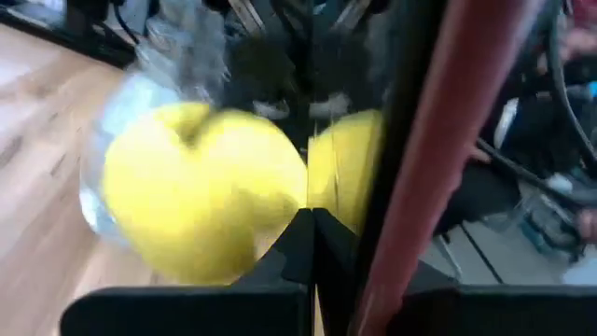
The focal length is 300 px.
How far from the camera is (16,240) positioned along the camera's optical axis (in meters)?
0.238

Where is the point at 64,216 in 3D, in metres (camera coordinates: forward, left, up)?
(0.272, 0.215, -0.041)

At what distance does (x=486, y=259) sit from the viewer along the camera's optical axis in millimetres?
2084

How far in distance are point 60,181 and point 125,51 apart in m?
0.315

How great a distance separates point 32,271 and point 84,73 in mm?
336

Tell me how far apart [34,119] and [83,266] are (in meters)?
0.205

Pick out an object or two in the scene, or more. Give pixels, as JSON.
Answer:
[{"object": "yellow cloth", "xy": [195, 187]}]

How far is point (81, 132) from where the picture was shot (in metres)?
0.357

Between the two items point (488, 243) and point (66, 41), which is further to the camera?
point (488, 243)

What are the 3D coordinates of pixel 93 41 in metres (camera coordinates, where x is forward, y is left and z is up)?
(0.489, 0.339, 0.212)

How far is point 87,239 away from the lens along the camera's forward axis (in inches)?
10.44

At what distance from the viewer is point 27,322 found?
0.671 ft

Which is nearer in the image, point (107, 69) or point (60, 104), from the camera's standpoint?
point (60, 104)

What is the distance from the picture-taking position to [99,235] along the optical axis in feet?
0.891

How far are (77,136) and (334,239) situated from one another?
38.6 centimetres

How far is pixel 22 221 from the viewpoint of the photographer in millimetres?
251

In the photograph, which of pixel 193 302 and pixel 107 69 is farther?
pixel 107 69

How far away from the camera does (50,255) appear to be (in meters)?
0.242
